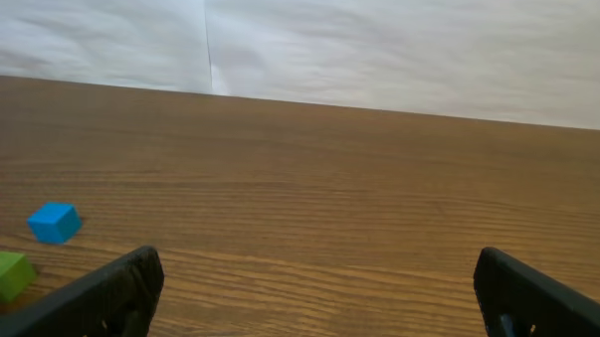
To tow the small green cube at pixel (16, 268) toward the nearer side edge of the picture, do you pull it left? Yes.
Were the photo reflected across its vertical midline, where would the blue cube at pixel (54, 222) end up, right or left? Right.
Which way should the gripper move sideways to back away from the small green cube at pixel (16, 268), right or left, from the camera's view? Right.
